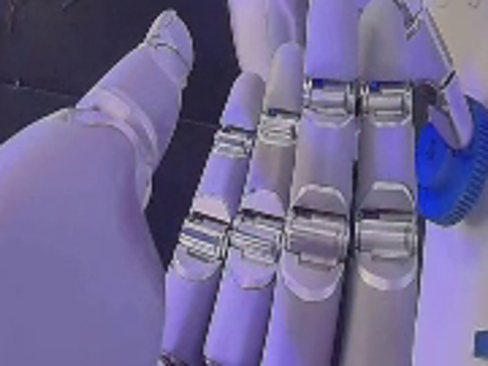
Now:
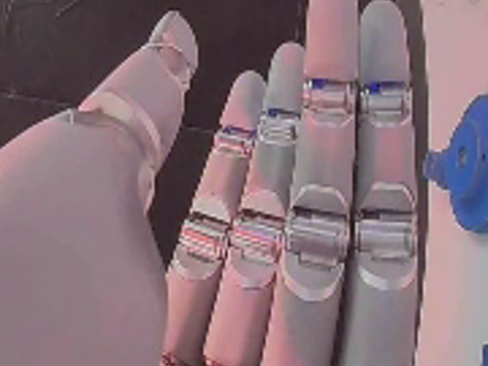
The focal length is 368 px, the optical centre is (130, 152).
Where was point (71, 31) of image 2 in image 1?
[77, 23]
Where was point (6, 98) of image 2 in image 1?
[11, 90]
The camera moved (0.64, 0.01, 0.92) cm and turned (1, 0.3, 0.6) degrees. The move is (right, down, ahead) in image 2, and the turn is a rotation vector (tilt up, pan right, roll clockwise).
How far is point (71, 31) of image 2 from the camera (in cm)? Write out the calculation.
Match in image 1: (77, 23)
Lens distortion: too large to triangulate
Estimated depth ≈ 102.6 cm
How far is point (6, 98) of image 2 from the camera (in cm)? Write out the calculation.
Match in image 1: (11, 90)
Lens distortion: too large to triangulate
Estimated depth ≈ 105.1 cm
